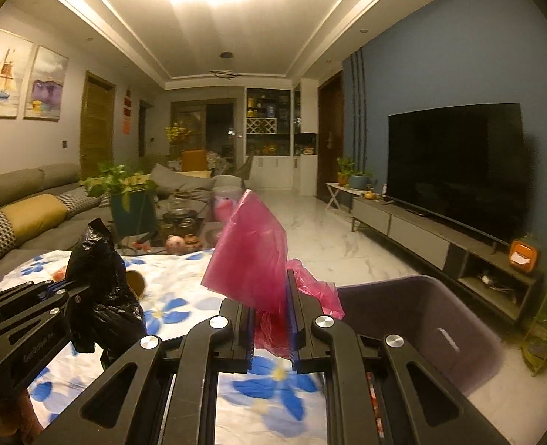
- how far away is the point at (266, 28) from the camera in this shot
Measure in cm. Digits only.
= 233
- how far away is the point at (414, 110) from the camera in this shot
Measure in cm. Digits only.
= 168
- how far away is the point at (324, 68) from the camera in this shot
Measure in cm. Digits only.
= 330
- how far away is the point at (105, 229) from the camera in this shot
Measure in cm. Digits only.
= 14
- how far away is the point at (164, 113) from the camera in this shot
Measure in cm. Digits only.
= 444
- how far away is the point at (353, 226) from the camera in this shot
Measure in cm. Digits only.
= 240
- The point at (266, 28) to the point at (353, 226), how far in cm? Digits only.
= 289
